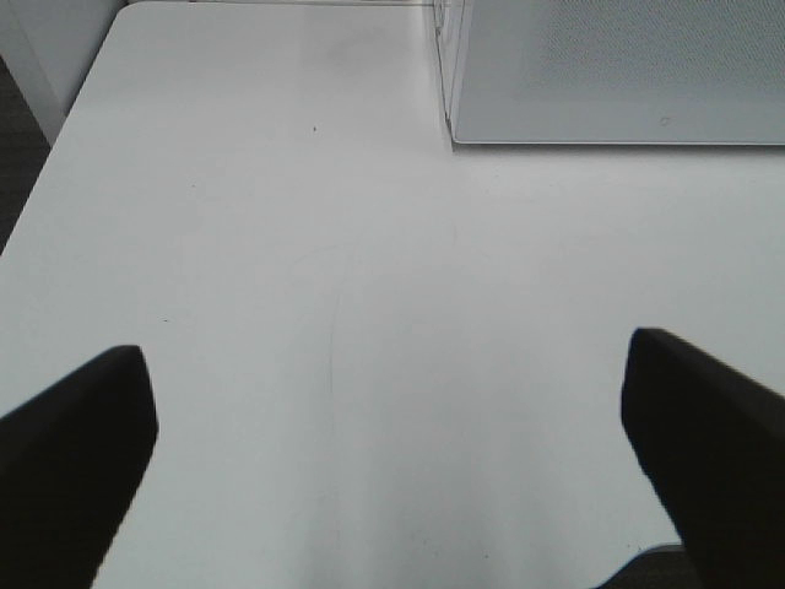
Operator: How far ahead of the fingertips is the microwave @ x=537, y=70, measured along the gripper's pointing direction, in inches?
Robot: 15.8 inches
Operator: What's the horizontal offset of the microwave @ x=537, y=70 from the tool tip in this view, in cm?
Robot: right 12.2 centimeters
